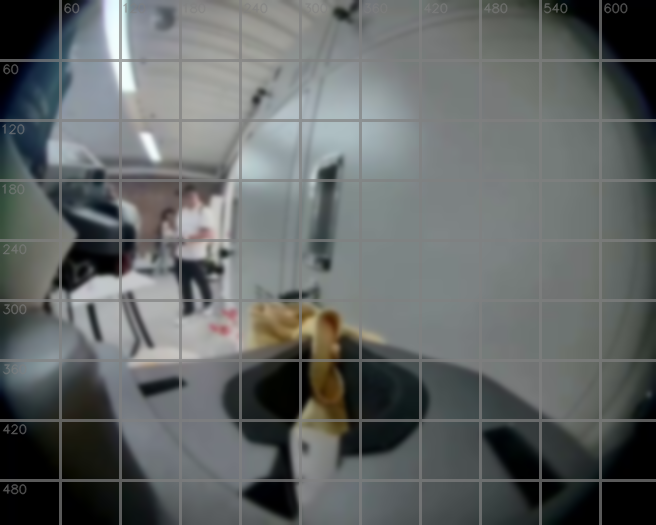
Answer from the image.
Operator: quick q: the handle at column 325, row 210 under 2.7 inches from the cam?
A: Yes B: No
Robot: B
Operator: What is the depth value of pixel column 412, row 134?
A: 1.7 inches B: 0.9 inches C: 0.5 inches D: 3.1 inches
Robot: D
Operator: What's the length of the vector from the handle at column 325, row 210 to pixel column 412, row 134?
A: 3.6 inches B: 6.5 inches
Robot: A
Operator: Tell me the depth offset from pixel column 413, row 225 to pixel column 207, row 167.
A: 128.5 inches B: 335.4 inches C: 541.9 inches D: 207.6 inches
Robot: A
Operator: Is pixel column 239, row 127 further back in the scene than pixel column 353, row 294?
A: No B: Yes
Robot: B
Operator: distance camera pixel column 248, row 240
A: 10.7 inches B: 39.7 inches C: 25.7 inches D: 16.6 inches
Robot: A
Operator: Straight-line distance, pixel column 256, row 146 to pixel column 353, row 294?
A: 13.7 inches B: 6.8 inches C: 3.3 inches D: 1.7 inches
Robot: A
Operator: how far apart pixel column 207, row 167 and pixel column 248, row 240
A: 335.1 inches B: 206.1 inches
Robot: B
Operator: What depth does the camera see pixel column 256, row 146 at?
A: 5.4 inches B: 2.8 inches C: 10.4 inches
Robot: C
